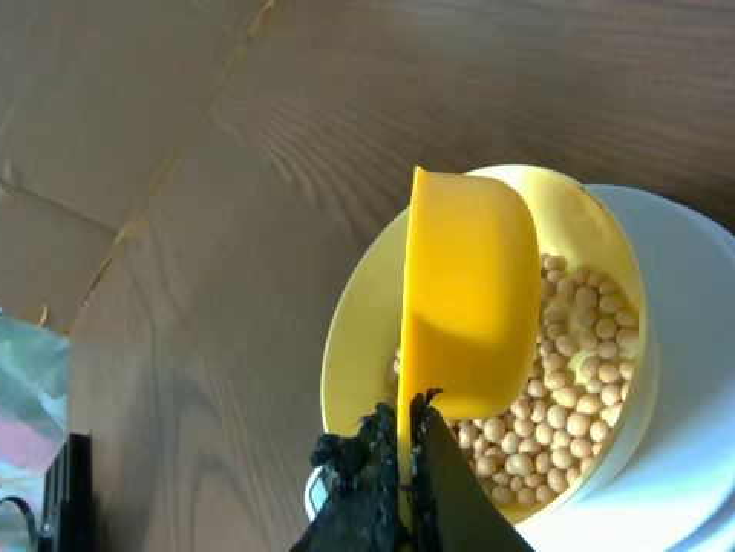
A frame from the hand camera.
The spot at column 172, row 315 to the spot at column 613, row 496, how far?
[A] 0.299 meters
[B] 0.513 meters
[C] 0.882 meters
[B] 0.513 meters
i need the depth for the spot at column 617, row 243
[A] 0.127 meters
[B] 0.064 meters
[A] 0.127 meters
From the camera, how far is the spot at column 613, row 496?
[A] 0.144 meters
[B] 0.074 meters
[A] 0.144 meters
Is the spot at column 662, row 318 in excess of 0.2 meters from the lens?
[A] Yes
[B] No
[B] No
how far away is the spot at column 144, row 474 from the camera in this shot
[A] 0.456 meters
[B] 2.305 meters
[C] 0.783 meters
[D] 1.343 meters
[A] 0.456 meters
